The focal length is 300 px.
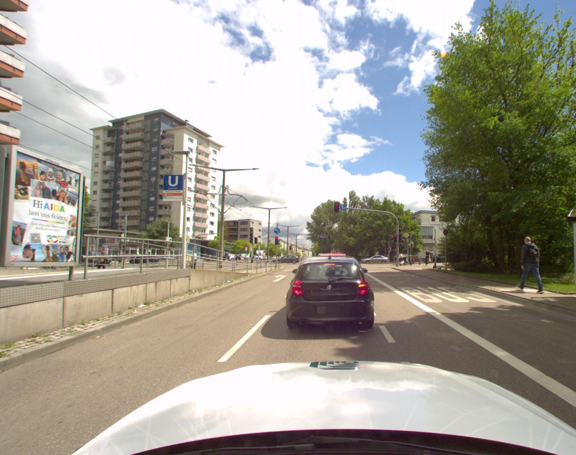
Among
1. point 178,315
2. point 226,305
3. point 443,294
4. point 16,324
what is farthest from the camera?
point 443,294

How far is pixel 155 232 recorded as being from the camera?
64922 mm

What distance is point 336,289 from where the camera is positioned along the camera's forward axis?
17.3 ft

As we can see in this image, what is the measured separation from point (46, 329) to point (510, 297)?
36.6 feet

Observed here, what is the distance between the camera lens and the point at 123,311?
7.45 metres

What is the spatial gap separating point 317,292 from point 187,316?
3.66m

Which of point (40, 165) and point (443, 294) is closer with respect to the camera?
point (40, 165)

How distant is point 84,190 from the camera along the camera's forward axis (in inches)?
264

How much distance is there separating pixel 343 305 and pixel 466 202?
12032 mm

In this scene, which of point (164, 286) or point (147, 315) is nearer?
point (147, 315)

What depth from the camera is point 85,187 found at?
266 inches

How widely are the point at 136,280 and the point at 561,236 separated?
52.4 feet

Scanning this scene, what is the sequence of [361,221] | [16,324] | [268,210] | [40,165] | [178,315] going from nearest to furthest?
[16,324] < [40,165] < [178,315] < [268,210] < [361,221]

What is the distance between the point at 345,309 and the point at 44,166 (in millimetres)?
5750

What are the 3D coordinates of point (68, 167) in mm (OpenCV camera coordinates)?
(-3996, -1083, 6342)

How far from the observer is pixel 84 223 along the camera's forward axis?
266 inches

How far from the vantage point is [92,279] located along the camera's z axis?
6.80 m

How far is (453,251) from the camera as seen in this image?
20.4 meters

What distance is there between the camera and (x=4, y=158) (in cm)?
532

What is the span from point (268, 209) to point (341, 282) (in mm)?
49733

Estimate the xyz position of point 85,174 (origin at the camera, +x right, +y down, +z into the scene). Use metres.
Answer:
(-3.99, -1.02, 6.80)

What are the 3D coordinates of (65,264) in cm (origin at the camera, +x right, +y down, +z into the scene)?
(-405, 70, 620)

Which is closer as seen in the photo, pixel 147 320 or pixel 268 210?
pixel 147 320
